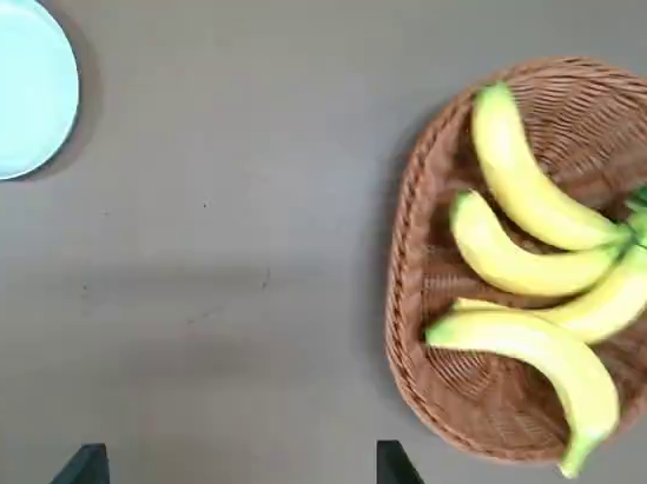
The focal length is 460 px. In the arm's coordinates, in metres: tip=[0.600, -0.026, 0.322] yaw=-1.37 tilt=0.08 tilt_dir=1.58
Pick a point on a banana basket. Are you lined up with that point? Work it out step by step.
Banana basket: at (519, 271)
Spot straight below the gripper: (289, 307)
Offset right in the image ≈ 0.202 m
Offset up in the image ≈ 0.040 m
Image right, in the arm's axes = (cos(yaw), sin(yaw)) = (cos(-1.37), sin(-1.37)) = (0.199, -0.980)
Image up, in the arm's axes = (-sin(yaw), cos(yaw)) = (0.980, 0.199)
Move = offset right × image right + offset up × image up = 0.202 × (0.199, -0.980) + 0.040 × (0.980, 0.199) = (0.079, -0.190) m
Goal = tip + move = (0.600, -0.026) + (0.079, -0.190) = (0.679, -0.216) m
Length of the move = √(0.079² + (-0.190)²) = 0.206 m
Lined up (within 0.02 m)? 0.206 ≥ 0.02, so no
